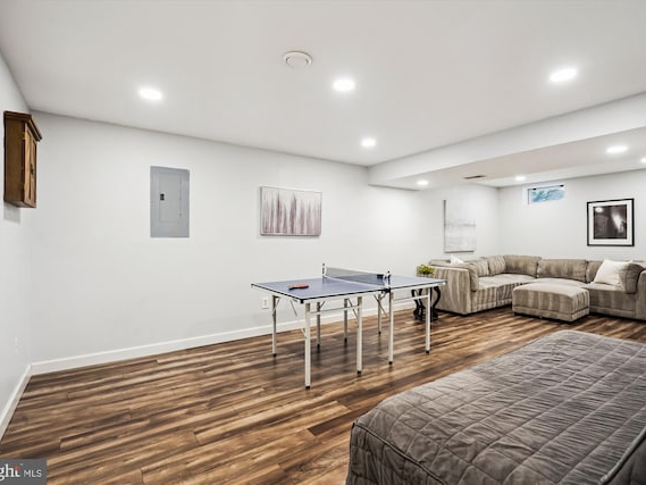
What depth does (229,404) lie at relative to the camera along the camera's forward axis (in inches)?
107

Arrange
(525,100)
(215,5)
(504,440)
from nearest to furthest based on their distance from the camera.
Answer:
1. (504,440)
2. (215,5)
3. (525,100)

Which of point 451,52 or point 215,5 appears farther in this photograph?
point 451,52

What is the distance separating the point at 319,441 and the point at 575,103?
3546 millimetres

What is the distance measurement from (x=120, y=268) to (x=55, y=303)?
640mm

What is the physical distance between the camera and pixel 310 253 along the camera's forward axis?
16.9 feet

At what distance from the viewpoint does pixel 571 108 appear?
10.5ft

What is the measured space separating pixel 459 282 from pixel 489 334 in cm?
127

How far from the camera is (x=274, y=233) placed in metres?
4.77

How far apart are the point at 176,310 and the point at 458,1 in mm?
3907

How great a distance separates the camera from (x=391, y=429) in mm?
1306

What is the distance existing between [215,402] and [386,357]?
1866 mm

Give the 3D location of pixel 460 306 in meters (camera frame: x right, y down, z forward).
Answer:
(2.31, 1.07, 5.70)

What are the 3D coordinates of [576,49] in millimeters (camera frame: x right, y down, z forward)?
(1665, -1267, 2218)

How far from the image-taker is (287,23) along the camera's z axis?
2001 millimetres

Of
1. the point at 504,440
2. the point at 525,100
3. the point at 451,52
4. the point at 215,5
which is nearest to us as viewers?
the point at 504,440

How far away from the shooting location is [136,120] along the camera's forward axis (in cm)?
363

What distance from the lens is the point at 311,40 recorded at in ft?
7.11

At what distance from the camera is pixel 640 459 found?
801 millimetres

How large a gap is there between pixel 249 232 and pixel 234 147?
1.12 m

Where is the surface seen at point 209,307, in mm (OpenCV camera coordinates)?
(-1394, 800, 4279)

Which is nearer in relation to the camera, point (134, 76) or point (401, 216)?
point (134, 76)
